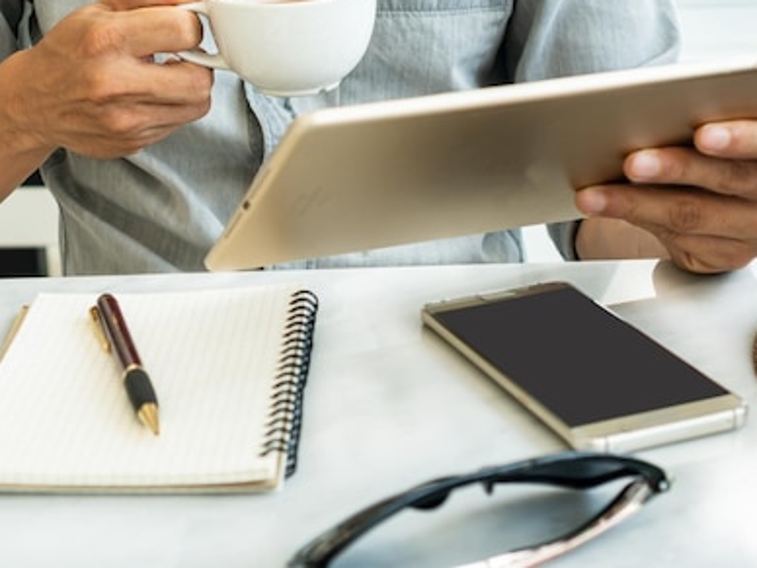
What is the depth value of the white tablet? Report lengths in centimeters. Return JSON.
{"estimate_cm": 99.5}
What is the depth value of the black smartphone? Report lengths in centimeters. Return JSON.
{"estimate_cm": 99.3}
What is the depth value of the ballpoint pen? Report lengths in centimeters. Return JSON.
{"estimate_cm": 100.8}
What is the depth value of the spiral notebook? Report lengths in centimeters. Return JSON.
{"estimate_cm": 100.4}
What is the depth value of pixel (209,26)? Report lengths in centimeters. Return JSON.
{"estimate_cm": 104.4}
What is the depth value of pixel (149,184)? Report lengths in centimeters. Return JSON.
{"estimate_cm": 126.8}
Check whether the distance from the camera to pixel (80,205) exceeds 70 cm. Return JSON.
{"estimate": true}
Tell me how far into the scene pixel (576,61) sits, measured from the camera. Report lengths in centimeters. Return JSON.
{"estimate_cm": 126.8}
